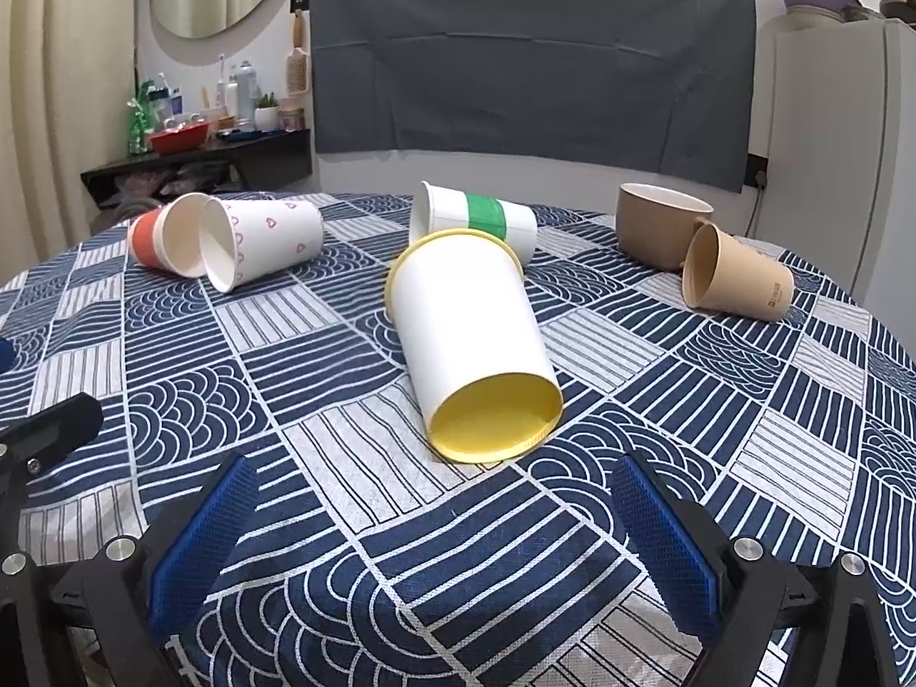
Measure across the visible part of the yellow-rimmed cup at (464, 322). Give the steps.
Real span ~ 10.9 cm
Endpoints: (436, 232), (507, 458)
Apparent span = sqrt((507 - 436)**2 + (458 - 232)**2) = 237 px
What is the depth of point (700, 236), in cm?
31.0
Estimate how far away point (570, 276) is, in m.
0.355
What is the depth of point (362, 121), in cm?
105.2
